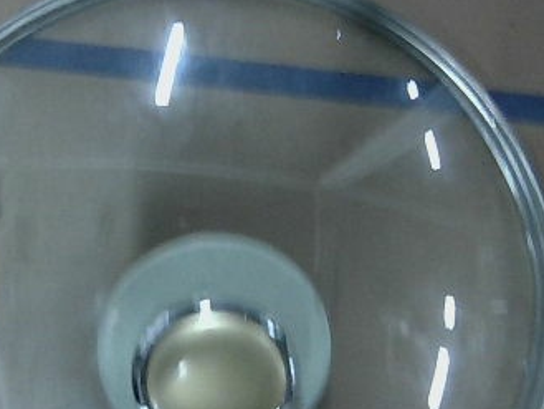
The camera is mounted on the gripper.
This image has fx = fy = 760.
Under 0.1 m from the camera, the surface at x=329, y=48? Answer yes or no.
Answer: No
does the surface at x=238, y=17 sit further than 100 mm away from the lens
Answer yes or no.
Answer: Yes
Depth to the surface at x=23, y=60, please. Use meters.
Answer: Estimated at 0.241 m.
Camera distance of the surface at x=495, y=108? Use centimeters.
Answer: Depth: 25.7 cm.
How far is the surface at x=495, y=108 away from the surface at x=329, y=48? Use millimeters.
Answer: It's about 58 mm.
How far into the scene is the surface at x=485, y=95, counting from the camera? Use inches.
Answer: It's 10.1 in away.
